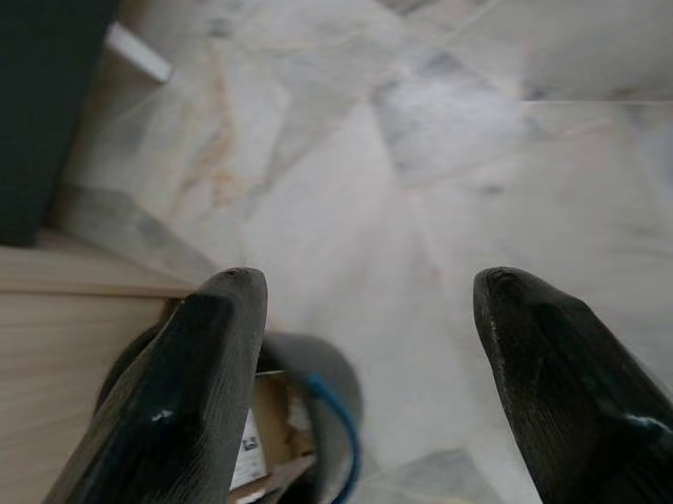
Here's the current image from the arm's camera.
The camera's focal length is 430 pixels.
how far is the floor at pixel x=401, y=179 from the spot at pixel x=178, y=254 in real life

44.3 cm.

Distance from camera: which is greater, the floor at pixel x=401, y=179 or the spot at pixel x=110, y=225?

The spot at pixel x=110, y=225.

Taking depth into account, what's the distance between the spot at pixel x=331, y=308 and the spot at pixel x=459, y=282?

21.0 cm.

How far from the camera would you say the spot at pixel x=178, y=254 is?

81.9 cm.

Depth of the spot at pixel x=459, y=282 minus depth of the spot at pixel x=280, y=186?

-12.3 cm.

